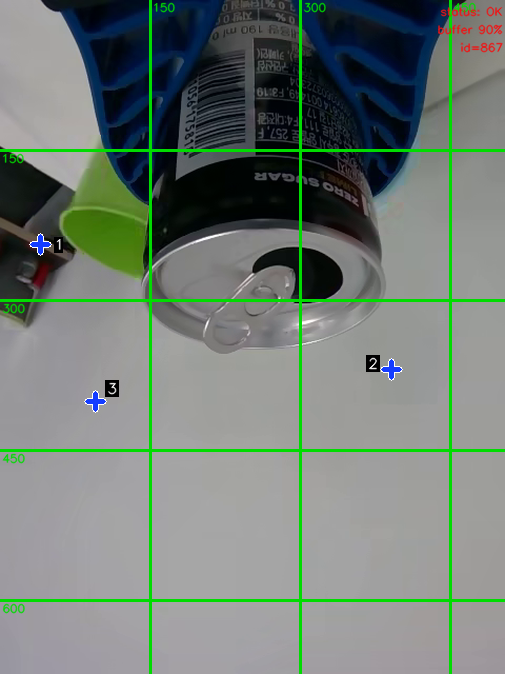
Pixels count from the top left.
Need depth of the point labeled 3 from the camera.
About 84.0 centimeters from the camera.

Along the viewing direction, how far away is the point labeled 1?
It's 139.1 centimeters away.

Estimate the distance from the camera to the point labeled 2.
About 40.4 centimeters.

